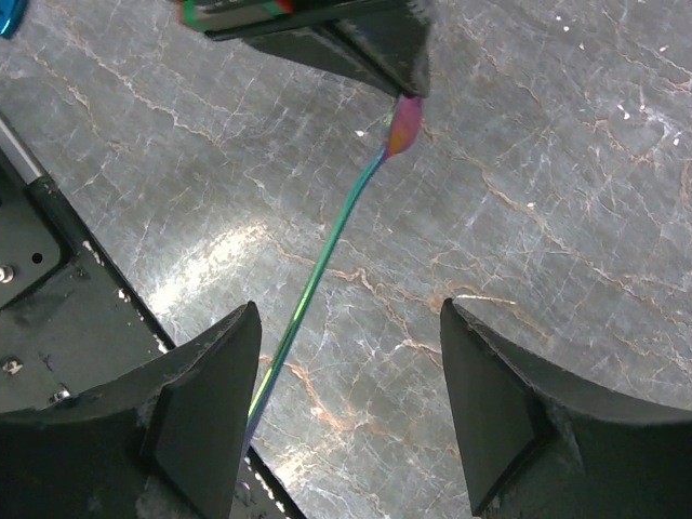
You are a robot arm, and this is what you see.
Q: How far from the camera would you say the thin iridescent green-purple utensil located at (331, 249) is? Report lengths in millimetres. Number only.
A: 269
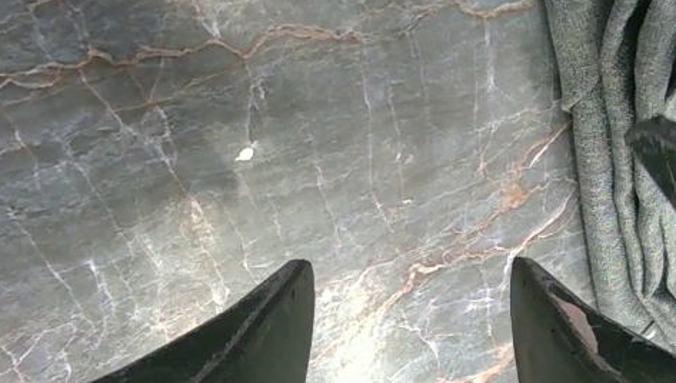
Q: How far from the camera would you say point (565, 140) is? Report lengths in millimetres. Number only.
A: 223
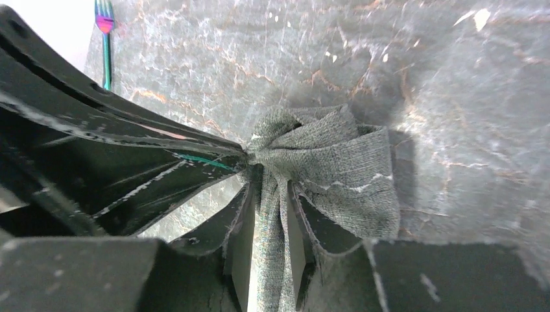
Q: How far from the camera would you say point (526, 216) is? Report lengths in millimetres. Number only.
A: 113
